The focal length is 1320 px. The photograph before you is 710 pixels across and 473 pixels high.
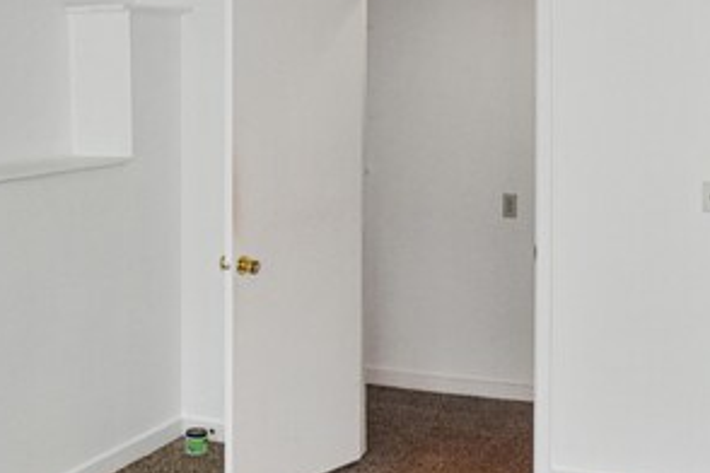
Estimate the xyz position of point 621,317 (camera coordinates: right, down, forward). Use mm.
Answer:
(958, 291, 4723)

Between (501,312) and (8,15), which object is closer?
(8,15)

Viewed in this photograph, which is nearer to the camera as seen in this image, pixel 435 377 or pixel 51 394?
pixel 51 394

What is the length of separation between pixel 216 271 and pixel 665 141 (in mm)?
1911

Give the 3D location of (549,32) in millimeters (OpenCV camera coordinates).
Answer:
(695, -728, 4736)

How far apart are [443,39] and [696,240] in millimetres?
2130

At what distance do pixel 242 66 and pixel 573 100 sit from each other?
1190 millimetres

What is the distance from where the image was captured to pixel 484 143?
633 cm

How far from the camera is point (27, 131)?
187 inches

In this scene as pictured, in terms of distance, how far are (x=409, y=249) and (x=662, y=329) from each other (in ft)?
6.81

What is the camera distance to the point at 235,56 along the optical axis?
4.45 metres

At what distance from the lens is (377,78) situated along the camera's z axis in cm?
651

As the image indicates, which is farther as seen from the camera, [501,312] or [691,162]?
[501,312]

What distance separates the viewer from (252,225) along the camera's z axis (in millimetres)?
4567

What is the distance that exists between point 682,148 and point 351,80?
125cm

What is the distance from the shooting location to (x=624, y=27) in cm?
463

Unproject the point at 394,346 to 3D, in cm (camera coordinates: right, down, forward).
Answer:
(20, 55, 662)

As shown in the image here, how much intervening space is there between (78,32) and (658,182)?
86.8 inches

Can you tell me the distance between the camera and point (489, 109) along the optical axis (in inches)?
248

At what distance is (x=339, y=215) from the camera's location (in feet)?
16.4

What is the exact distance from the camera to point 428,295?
6.52 m
